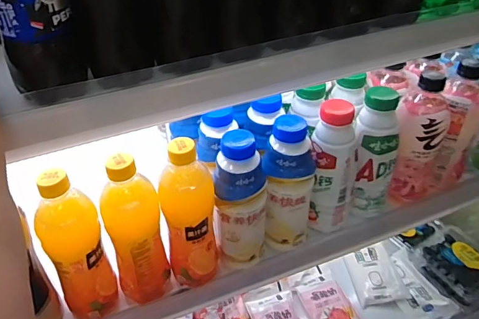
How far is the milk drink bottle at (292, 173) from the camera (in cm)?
50.5
